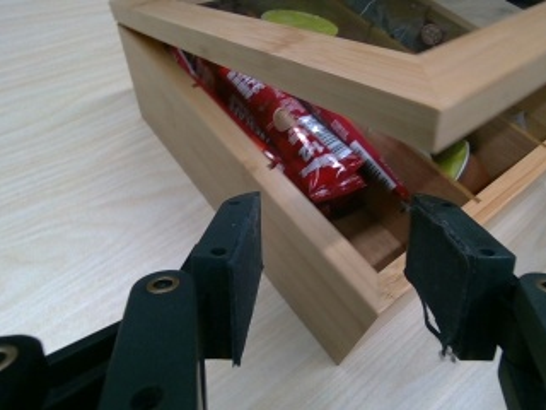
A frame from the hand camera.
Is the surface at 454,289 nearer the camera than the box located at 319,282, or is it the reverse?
The surface at 454,289 is nearer the lens.
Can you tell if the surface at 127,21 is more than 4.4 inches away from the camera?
yes
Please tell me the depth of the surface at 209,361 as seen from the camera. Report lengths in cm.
Close to 19.1 centimetres.
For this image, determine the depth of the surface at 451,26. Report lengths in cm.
Roughly 27.2 centimetres.
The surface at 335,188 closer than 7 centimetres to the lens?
no
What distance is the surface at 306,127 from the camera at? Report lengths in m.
0.200 metres, roughly.
